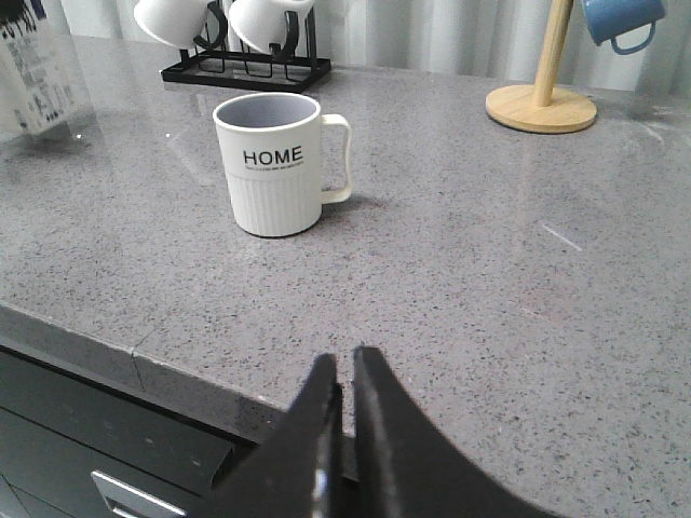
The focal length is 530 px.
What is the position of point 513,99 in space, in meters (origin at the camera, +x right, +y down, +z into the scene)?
(0.190, -0.172, 0.619)

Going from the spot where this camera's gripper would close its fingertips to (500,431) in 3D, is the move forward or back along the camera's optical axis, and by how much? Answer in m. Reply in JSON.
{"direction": "forward", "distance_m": 0.145}

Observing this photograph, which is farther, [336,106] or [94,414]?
[336,106]

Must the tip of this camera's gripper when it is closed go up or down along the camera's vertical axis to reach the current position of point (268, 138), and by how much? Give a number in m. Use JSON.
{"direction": "up", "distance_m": 0.105}

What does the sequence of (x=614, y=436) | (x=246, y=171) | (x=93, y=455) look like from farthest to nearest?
1. (x=93, y=455)
2. (x=246, y=171)
3. (x=614, y=436)

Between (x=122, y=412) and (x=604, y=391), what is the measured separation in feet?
1.108

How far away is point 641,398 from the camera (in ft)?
0.906

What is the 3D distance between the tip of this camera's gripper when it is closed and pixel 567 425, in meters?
0.190

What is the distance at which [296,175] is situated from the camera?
383 mm

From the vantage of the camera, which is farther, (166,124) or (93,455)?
(166,124)

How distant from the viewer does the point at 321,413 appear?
8.6cm

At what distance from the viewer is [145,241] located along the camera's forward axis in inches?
16.71

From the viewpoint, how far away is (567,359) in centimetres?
30.1

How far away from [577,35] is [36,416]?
2.407ft

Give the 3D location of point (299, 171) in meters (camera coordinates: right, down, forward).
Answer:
(-0.036, -0.056, 0.382)

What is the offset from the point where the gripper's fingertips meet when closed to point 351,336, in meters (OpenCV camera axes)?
(0.000, 0.022, 0.206)

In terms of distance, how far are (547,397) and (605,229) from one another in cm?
18.8

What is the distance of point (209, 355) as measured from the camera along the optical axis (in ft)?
1.027

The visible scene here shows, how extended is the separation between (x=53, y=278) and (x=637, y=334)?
0.392m

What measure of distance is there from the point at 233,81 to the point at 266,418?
23.00 inches

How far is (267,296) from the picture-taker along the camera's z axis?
14.08 inches

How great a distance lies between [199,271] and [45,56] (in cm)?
35.3

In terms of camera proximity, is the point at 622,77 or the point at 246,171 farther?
the point at 622,77

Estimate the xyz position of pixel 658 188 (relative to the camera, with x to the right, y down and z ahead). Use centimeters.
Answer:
(26.7, -5.2, 46.2)

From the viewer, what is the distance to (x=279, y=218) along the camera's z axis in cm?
40.3

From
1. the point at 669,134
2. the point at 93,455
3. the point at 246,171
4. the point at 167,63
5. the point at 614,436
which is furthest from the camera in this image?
the point at 167,63

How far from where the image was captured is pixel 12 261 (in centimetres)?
41.0
